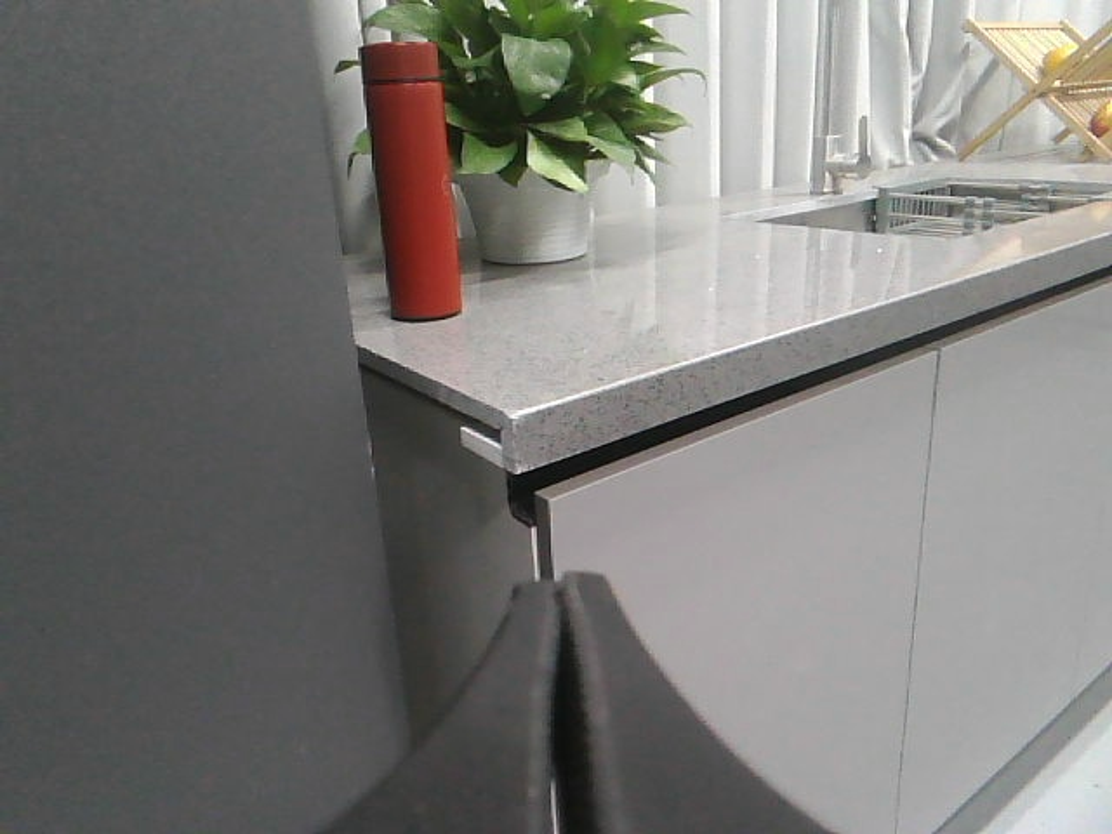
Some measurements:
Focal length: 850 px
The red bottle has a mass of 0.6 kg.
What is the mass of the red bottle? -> The red bottle has a mass of 0.6 kg.
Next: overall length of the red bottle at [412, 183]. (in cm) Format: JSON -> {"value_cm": 24.6}
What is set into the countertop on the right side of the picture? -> It is a kitchen sink.
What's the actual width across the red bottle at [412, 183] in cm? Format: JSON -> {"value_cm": 6.8}
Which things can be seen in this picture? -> In view are a red bottle, a potted plant, a countertop with a sink and faucet, cabinets, curtains, a wooden rack with fruit, and a gripper.
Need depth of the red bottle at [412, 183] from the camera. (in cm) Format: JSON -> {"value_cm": 77.4}
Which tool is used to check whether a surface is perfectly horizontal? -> A spirit level
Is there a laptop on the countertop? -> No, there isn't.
